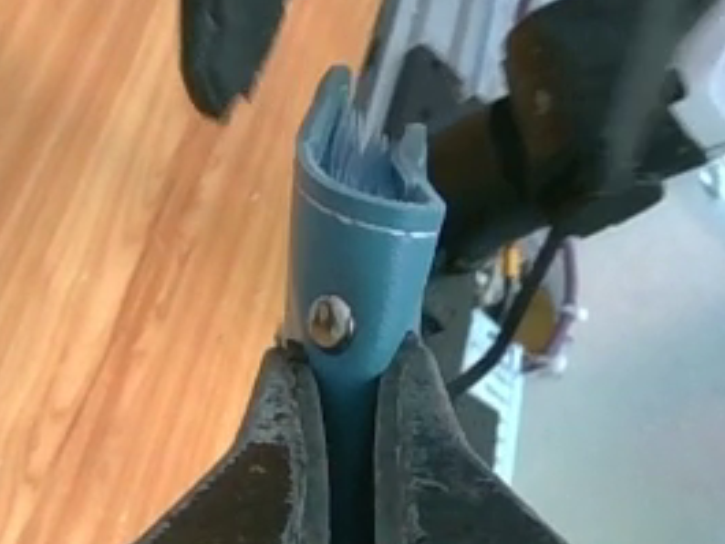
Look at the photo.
Going straight from the card holder seen at (359, 200) to the spot at (154, 446) covers 11.7 in.
Depth-wise, of the card holder seen at (359, 200) and the spot at (619, 274), the nearer is the card holder seen at (359, 200).
The depth of the spot at (261, 187) is 19.5 in.
From the lens, the spot at (154, 446) is about 16.0 in away.
